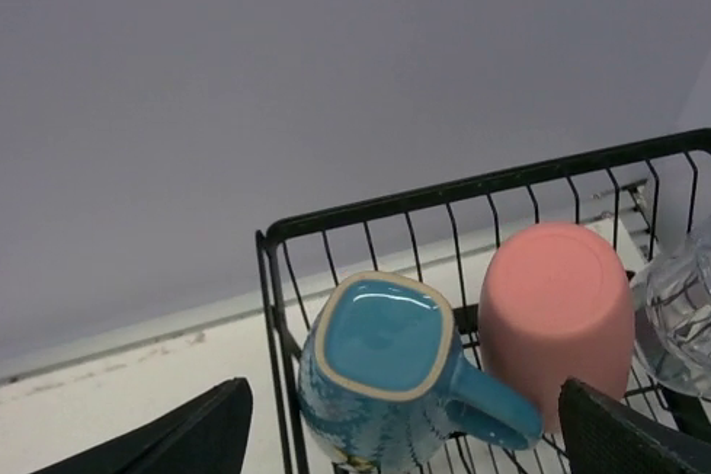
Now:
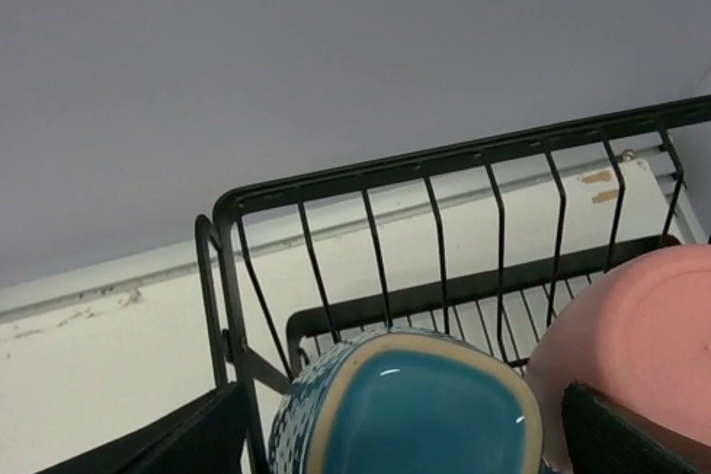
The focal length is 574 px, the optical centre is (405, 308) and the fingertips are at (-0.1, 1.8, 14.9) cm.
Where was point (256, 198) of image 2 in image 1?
[297, 224]
